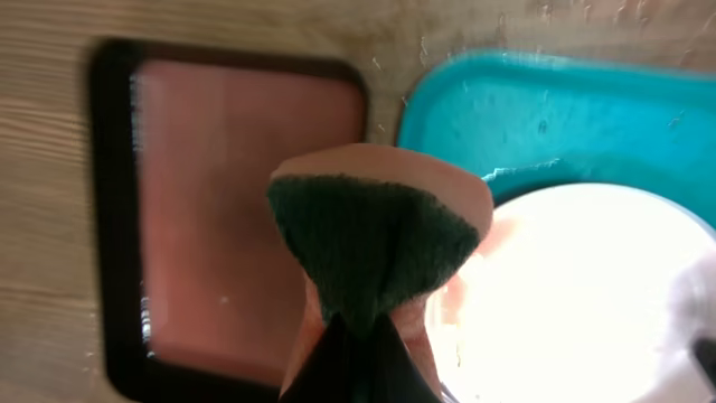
Prompt: Need to know if pixel (71, 199) is further from the camera than pixel (528, 68).
Response: Yes.

Prompt: Tell me the distance from the viewpoint to pixel (628, 344).
Response: Approximately 244 millimeters.

Prompt: Say the depth of pixel (523, 96).
Response: Approximately 223 millimeters.

Prompt: how far behind pixel (511, 72), depth-wise, is pixel (64, 46)?
Response: Approximately 53 millimeters.

Prompt: What depth would a depth sensor at the camera report for pixel (365, 104)?
Response: Approximately 242 millimeters.

